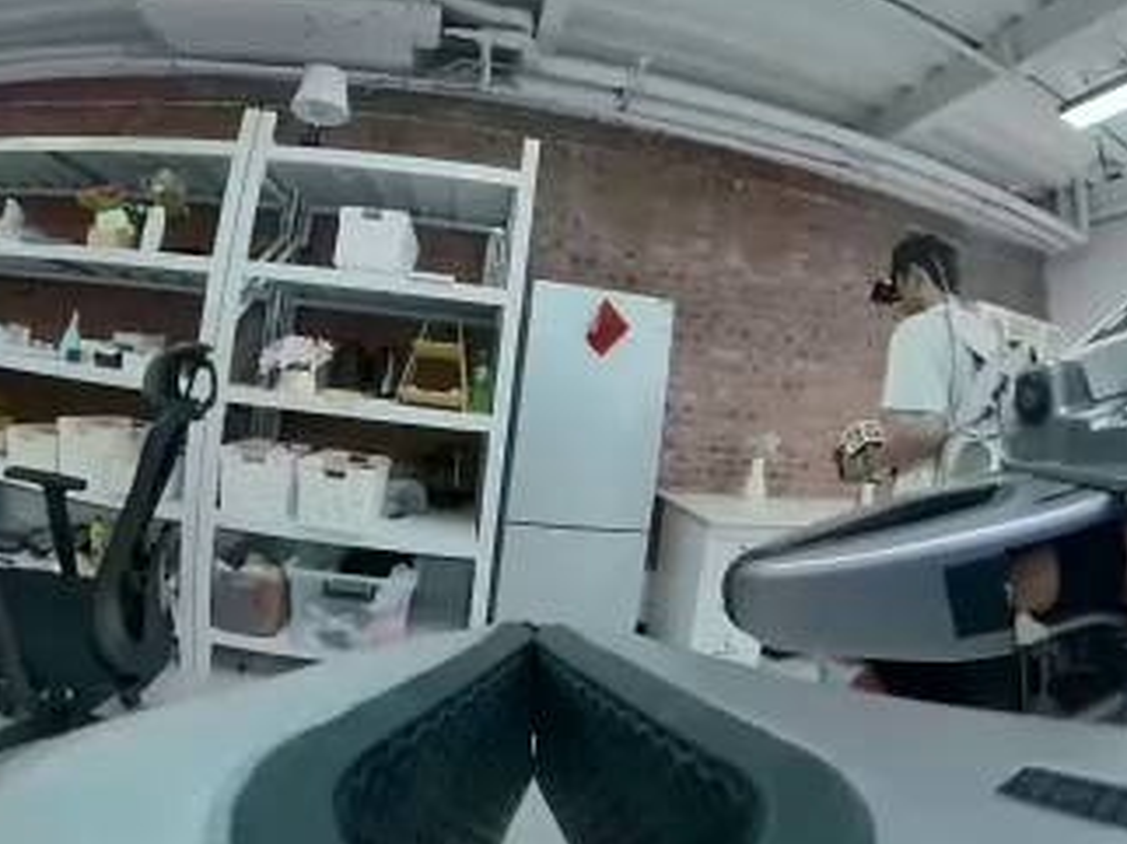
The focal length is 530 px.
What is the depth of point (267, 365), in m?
1.647
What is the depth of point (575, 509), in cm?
180.5
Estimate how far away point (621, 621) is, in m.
1.804
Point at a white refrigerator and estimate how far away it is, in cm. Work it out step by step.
Position in the image: (593, 348)
Edges: (512, 448), (654, 466)
Apparent span = sqrt((654 - 512)^2 + (466 - 448)^2) = 143 px
Actual span ≈ 51.5 cm
Depth = focal length * actual span / apparent span = 530 * 51.5 / 143 = 190.9 cm
